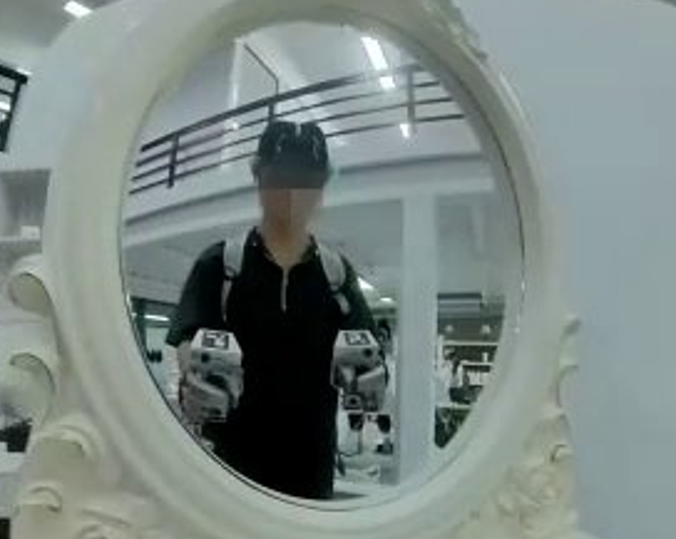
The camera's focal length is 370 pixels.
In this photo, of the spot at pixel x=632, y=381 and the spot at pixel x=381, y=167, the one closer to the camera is the spot at pixel x=632, y=381.
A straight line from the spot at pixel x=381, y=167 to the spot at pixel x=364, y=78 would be 120 cm long.
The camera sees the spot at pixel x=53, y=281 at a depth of 26 cm.
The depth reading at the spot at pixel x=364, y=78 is 387 cm.
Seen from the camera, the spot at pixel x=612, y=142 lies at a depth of 76 cm.
